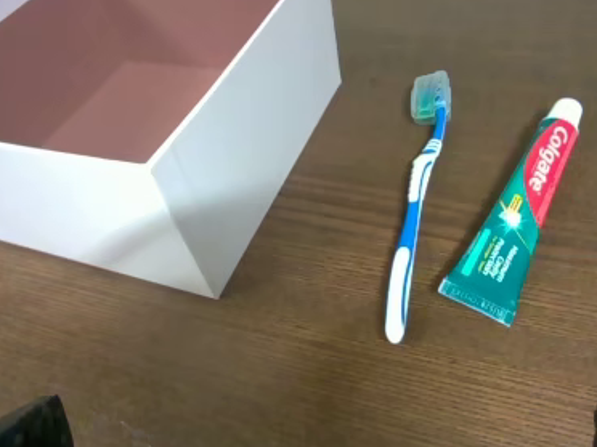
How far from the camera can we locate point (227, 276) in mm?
270

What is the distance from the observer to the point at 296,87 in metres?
0.30

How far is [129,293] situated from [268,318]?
3.14 inches

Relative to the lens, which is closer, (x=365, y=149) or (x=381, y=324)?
(x=381, y=324)

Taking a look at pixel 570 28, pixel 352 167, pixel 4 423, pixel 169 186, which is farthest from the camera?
pixel 570 28

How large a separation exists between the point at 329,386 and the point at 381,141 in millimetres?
161

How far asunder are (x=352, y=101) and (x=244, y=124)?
0.12 metres

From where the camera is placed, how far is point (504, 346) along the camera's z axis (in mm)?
220

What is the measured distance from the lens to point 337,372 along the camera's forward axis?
8.95 inches

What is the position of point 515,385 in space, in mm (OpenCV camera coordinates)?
(90, 67, 209)

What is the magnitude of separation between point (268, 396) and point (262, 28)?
17.4 centimetres

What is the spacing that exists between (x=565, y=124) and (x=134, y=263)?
0.24 meters

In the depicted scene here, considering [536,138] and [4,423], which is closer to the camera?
[4,423]

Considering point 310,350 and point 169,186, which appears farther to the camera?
point 310,350

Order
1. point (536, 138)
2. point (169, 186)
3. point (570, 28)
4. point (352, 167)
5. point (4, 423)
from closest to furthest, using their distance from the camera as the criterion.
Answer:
point (4, 423) < point (169, 186) < point (536, 138) < point (352, 167) < point (570, 28)

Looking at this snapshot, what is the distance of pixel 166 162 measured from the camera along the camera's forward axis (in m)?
0.21

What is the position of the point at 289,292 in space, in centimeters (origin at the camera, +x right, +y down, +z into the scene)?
(-0.4, 3.5, 26.0)

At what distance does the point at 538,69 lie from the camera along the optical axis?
34.3 centimetres

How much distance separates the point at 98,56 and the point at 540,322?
0.35 metres

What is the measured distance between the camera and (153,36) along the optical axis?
407mm

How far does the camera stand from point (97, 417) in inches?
9.21

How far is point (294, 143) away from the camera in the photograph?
0.32 metres

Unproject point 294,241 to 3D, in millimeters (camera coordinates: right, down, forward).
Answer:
(-2, 10, 281)
